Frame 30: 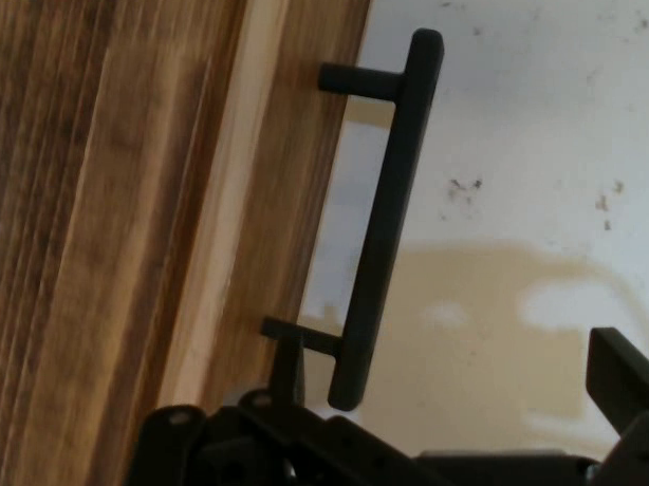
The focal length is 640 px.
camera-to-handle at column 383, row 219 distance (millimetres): 300
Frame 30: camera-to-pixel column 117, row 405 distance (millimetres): 261
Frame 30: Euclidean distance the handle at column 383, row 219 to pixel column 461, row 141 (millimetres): 90
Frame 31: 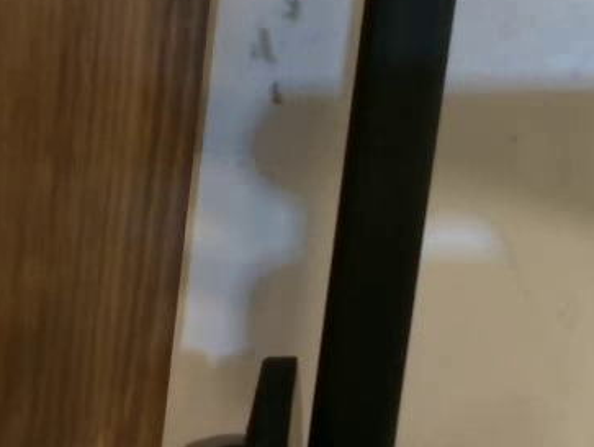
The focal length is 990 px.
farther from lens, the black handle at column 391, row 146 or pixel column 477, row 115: pixel column 477, row 115
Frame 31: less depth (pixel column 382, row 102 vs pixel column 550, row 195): pixel column 382, row 102
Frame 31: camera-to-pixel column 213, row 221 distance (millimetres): 241
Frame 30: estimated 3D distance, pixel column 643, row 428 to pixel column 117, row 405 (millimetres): 206
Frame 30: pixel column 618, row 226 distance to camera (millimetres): 331
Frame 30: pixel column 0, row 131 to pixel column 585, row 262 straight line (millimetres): 289
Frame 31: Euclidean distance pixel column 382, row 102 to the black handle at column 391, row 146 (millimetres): 7
